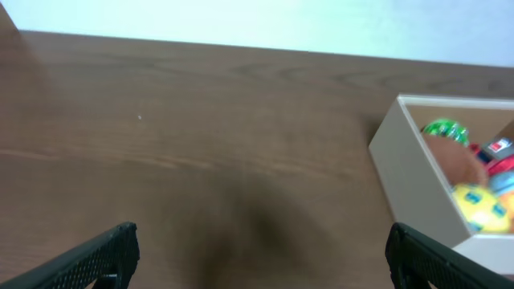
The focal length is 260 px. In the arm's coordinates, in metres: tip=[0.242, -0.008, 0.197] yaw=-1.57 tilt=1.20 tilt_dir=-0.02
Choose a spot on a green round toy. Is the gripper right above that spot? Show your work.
Green round toy: pixel (445, 128)
Where the gripper would land: below the image
Error right in the image ≈ 0.262 m
Error up in the image ≈ 0.217 m
Image right, in the arm's axes = (cos(yaw), sin(yaw)) = (cos(-1.57), sin(-1.57)) = (0.001, -1.000)
Image up, in the arm's axes = (-sin(yaw), cos(yaw)) = (1.000, 0.001)
Move = error right × image right + error up × image up = 0.262 × (0.001, -1.000) + 0.217 × (1.000, 0.001) = (0.217, -0.262) m
Goal = tip + move = (0.242, -0.008) + (0.217, -0.262) = (0.459, -0.270) m
Distance to move = √(0.217² + (-0.262)²) = 0.340 m
Lined up (within 0.02 m)? 0.340 ≥ 0.02, so no
